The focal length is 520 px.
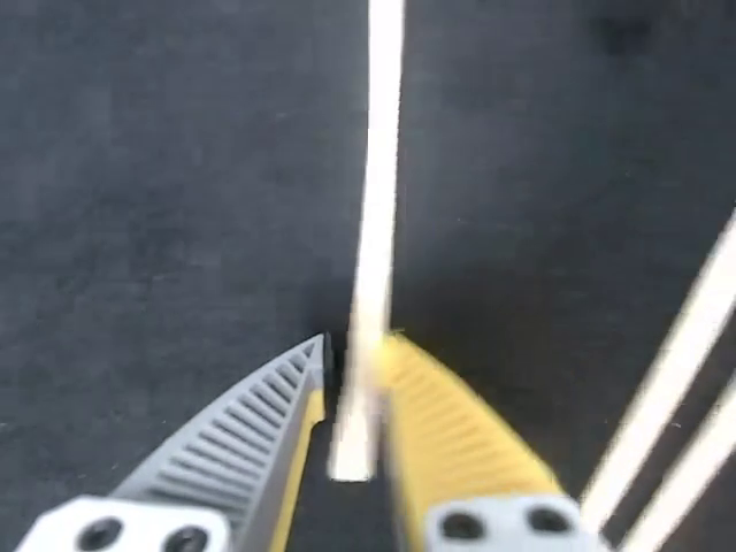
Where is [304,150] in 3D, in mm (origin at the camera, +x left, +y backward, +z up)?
(14, -120, 29)

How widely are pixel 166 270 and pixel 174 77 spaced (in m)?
0.044

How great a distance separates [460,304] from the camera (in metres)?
0.132

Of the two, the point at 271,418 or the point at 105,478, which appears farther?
the point at 105,478

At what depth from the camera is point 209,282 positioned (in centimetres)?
12.8

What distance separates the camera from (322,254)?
0.127m

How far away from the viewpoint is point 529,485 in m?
0.085

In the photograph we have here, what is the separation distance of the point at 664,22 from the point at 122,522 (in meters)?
0.140

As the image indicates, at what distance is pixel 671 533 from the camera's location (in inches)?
5.87

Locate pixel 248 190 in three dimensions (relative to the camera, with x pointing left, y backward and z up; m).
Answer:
(0.028, -0.122, 0.020)

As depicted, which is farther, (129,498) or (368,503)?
(368,503)

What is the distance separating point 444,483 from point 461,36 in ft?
0.300

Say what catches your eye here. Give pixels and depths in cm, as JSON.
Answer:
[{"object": "pale stick", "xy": [377, 174], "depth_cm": 12.2}]

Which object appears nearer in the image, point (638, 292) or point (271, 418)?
point (271, 418)

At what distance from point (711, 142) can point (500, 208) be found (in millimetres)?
51

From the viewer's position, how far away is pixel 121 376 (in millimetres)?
134

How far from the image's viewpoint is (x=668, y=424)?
14.1cm

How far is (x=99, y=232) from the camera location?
0.124 meters
